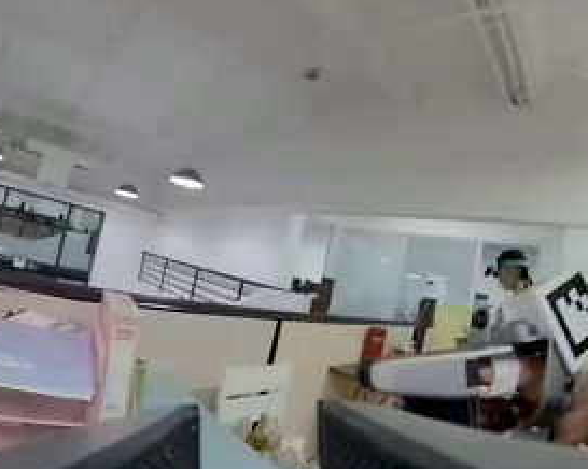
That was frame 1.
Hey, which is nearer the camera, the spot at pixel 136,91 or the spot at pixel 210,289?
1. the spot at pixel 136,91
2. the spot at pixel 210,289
1.

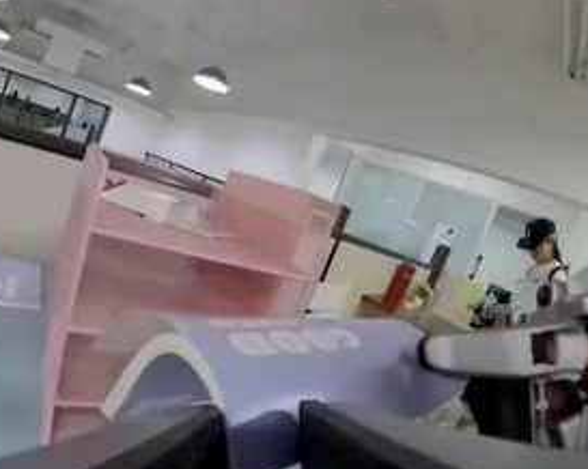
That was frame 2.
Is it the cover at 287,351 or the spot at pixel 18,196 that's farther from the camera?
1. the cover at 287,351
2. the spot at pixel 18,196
2.

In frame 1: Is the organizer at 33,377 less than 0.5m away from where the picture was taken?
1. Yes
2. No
1.

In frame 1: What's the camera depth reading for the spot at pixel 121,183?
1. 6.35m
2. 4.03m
1.

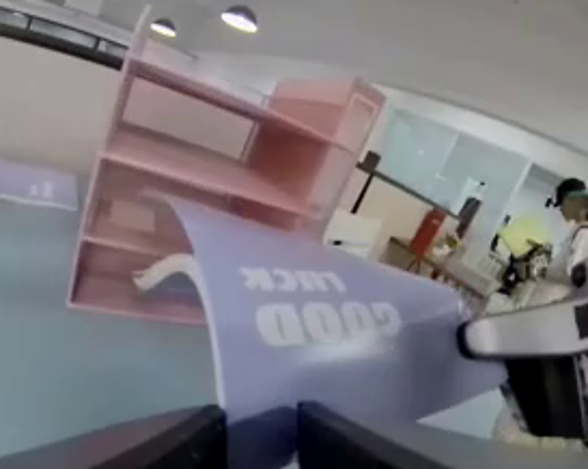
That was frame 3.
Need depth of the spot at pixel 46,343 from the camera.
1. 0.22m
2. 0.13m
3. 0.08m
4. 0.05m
1.

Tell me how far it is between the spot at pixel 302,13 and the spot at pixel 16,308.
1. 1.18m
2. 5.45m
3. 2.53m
2.

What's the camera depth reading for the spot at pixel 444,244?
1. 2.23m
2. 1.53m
1.

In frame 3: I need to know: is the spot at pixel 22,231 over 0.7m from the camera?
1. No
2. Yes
1.

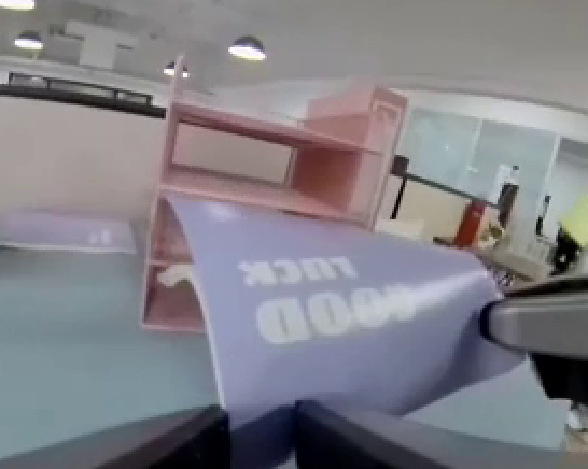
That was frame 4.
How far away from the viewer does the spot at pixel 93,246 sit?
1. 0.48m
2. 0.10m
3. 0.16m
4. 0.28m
1.

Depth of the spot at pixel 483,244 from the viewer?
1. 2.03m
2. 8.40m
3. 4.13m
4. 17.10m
1.

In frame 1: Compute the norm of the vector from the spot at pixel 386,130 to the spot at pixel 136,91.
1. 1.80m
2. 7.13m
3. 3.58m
3.

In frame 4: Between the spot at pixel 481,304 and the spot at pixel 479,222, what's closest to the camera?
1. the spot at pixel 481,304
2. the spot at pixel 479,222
1.

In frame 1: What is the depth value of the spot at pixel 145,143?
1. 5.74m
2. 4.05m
1.

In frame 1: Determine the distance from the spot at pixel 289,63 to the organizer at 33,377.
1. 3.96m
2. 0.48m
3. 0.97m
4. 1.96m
1.

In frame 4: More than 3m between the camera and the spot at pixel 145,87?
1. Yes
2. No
1.

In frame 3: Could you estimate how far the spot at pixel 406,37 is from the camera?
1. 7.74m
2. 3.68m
2.

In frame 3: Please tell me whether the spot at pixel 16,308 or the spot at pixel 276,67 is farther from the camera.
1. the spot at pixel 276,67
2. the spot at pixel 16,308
1.

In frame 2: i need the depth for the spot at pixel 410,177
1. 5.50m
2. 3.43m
1.

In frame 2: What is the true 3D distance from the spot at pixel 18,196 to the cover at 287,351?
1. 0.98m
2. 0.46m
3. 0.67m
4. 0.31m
3.

